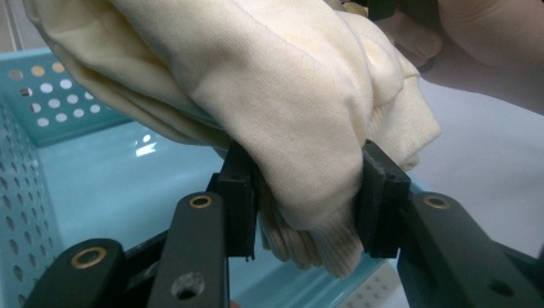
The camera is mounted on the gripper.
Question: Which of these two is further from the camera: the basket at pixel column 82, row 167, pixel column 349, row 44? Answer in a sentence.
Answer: The basket at pixel column 82, row 167 is the farther one.

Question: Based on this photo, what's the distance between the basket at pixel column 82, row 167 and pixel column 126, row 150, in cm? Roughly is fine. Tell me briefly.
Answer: Close to 4 centimeters.

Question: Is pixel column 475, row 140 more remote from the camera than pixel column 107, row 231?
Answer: yes

